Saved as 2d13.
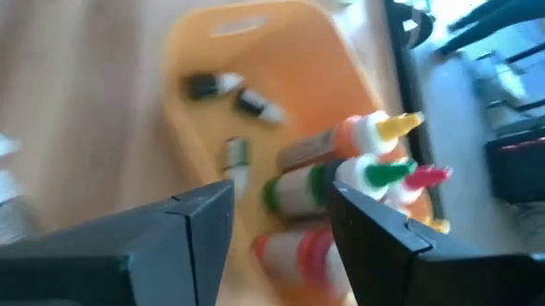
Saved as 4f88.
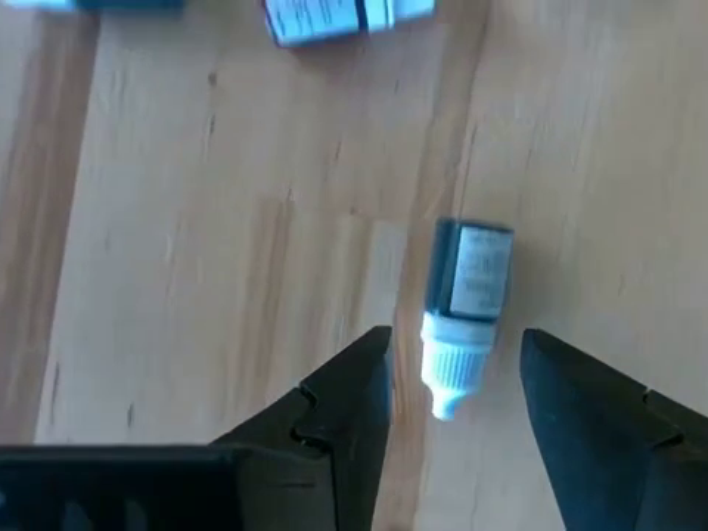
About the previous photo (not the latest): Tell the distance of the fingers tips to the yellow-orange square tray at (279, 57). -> 0.175m
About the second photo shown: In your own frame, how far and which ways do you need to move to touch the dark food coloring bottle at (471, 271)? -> 0.001m to the right, 0.018m up and 0.005m forward
